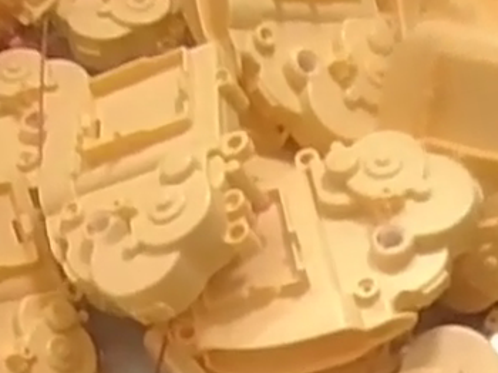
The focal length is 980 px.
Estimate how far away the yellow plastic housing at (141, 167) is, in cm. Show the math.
Endpoints: (146, 58), (144, 322)
Physical size ~ 8.8 cm
Size in pixels = sqrt((146 - 144)**2 + (322 - 58)**2) = 264 px
Depth = focal length * physical size / size in pixels = 980 * 8.8 / 264 = 32.7 cm
